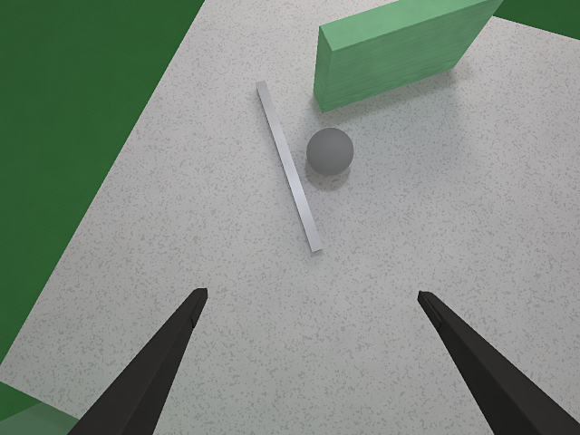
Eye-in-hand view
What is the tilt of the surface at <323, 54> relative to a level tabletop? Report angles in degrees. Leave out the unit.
90
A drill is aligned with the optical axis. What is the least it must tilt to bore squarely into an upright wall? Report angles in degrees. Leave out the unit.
77
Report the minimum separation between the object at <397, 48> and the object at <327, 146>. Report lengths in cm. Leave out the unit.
5.1
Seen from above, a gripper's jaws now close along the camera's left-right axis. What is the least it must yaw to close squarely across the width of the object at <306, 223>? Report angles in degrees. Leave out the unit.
14
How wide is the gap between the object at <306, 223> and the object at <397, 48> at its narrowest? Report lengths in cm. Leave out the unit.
6.9
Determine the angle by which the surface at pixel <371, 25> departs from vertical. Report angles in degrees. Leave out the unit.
90
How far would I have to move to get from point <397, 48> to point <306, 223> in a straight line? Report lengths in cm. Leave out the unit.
25.8
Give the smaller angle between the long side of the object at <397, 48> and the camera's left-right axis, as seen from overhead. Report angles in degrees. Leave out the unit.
20
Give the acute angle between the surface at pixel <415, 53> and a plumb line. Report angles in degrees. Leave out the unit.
0
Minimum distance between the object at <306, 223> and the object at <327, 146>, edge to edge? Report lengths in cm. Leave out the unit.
2.1
